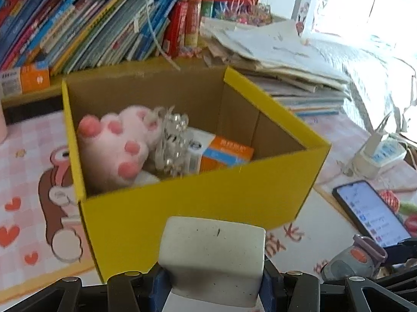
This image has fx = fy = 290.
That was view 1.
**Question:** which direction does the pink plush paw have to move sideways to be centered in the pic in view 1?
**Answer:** right

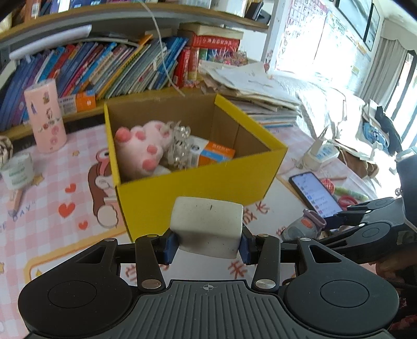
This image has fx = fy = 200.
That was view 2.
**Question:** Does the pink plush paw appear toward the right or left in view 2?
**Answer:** left

